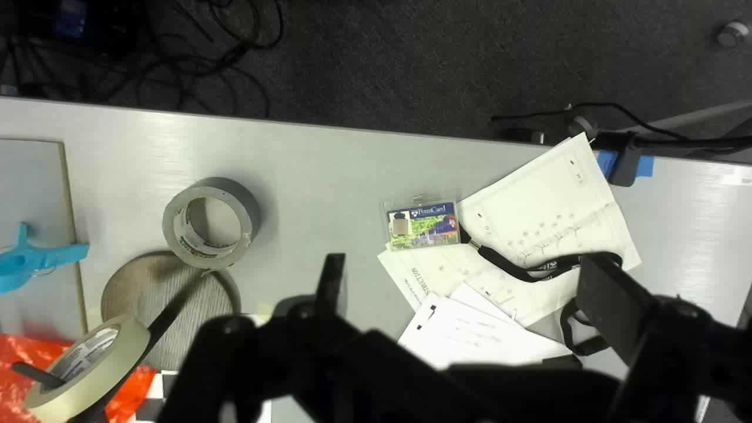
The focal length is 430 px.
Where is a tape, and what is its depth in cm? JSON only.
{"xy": [204, 254], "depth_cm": 52.3}
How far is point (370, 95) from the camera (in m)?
1.267
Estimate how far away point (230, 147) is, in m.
0.526
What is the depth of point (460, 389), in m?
0.079
